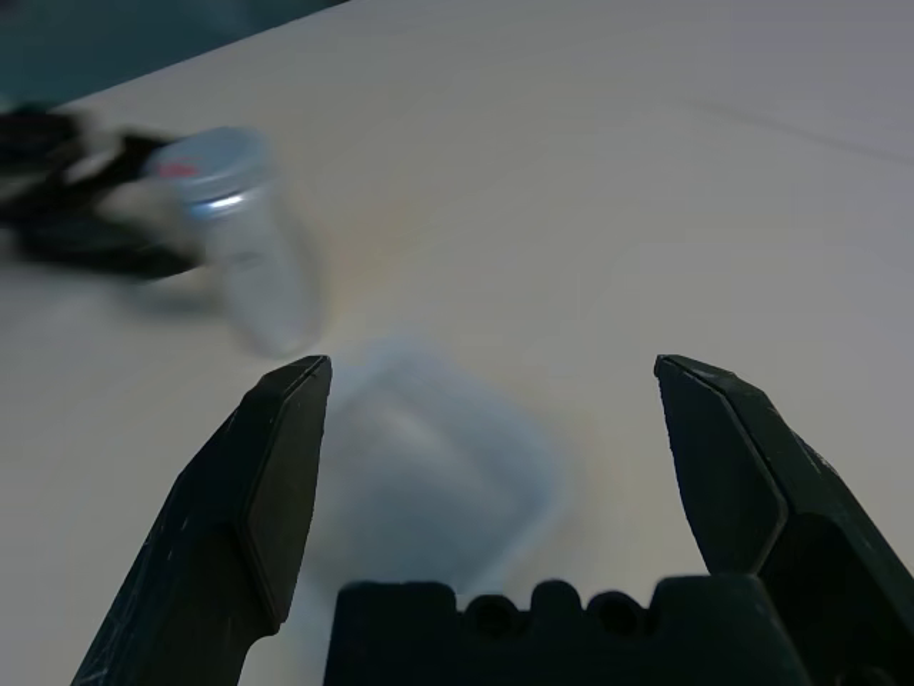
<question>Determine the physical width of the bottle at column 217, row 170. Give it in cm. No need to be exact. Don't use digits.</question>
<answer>Five centimetres.</answer>
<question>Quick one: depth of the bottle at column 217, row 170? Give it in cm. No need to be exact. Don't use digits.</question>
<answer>Twenty-five centimetres.</answer>
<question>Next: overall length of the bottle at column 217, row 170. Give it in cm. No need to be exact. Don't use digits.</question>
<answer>Twelve centimetres.</answer>
